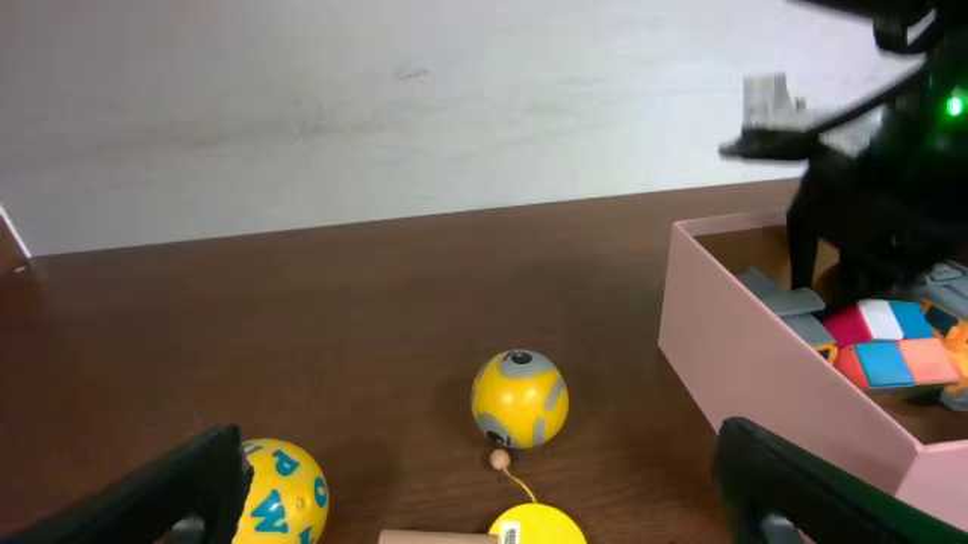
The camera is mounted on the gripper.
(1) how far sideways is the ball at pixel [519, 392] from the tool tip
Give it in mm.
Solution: Maybe 19 mm right.
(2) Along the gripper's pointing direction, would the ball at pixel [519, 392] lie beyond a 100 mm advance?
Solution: yes
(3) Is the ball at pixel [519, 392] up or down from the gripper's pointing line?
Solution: Move the gripper down.
